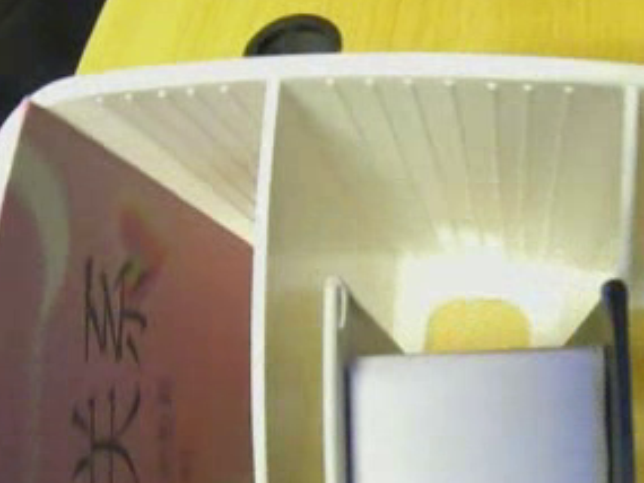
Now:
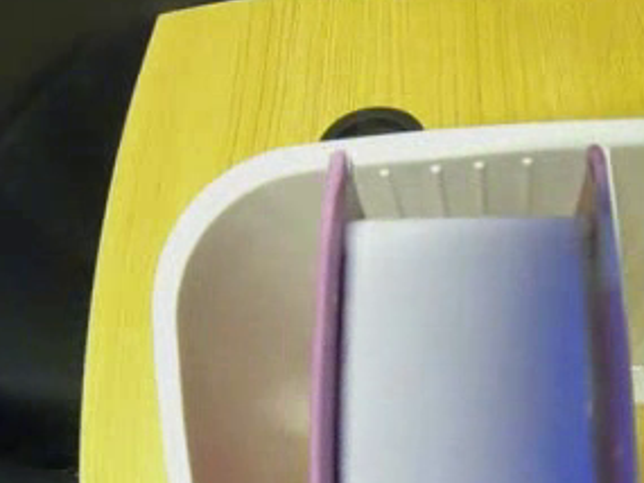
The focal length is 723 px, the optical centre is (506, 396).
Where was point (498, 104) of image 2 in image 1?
[418, 21]
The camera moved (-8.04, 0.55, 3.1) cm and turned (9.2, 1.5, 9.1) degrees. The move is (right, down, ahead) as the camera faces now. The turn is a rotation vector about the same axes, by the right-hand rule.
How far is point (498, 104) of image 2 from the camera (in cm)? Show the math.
Same point in image 1: (418, 21)
Lens distortion: too large to triangulate
Depth ≈ 32.6 cm
